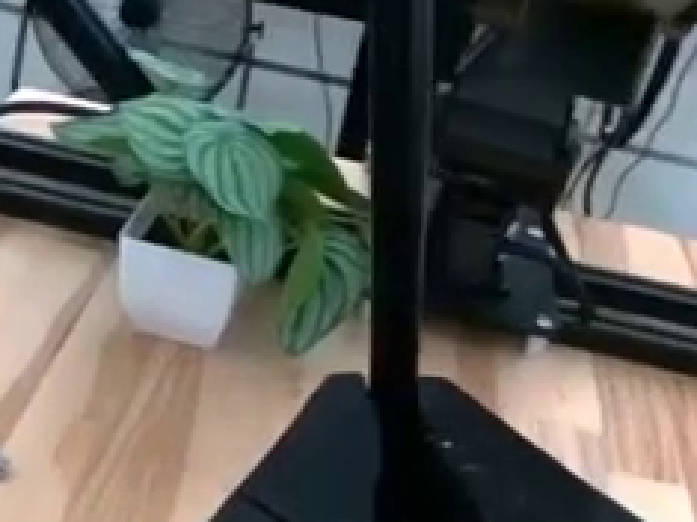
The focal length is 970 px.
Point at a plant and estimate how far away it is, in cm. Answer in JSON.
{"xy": [262, 206], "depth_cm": 47.5}
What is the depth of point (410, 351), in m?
0.10
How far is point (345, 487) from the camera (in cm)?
7.6
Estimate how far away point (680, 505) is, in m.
0.52
